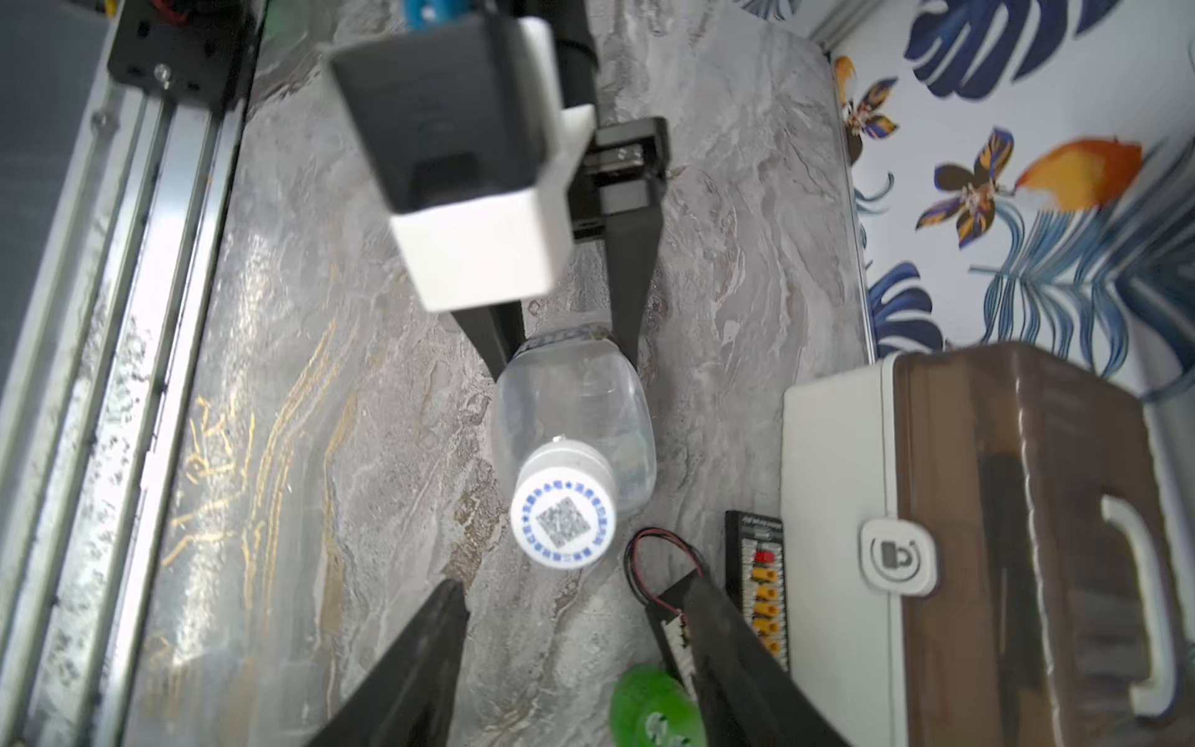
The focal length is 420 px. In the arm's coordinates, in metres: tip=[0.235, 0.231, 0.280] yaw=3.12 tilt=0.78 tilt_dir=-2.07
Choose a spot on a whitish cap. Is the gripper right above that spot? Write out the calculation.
Whitish cap: at (562, 518)
Where the gripper would land: (442, 500)
Error right in the image ≈ 0.001 m
Error up in the image ≈ 0.016 m (as if seen from straight overhead; perspective puts the point's pixel below the landing spot)
Image right, in the arm's axes = (cos(yaw), sin(yaw)) = (cos(3.12), sin(3.12)) = (-1.000, 0.022)
Image up, in the arm's axes = (-sin(yaw), cos(yaw)) = (-0.022, -1.000)
Move = error right × image right + error up × image up = 0.001 × (-1.000, 0.022) + 0.016 × (-0.022, -1.000) = (-0.001, -0.016) m
New position = tip + move = (0.235, 0.231) + (-0.001, -0.016) = (0.234, 0.215) m
Distance to move = √((-0.001)² + (-0.016)²) = 0.016 m
Lined up (within 0.02 m)? 0.016 < 0.02, so yes
